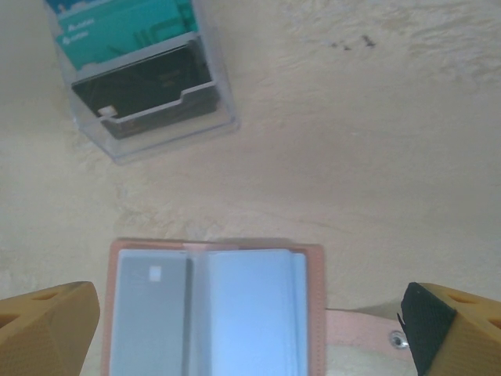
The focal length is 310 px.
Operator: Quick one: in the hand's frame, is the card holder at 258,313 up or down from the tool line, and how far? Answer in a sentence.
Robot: The gripper's vertical error to the card holder at 258,313, expressed in its own frame, is 3.8 inches down.
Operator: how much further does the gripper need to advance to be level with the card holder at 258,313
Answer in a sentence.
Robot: Depth-wise, along the approach, the card holder at 258,313 lies in front of the fingers by 3.0 inches.
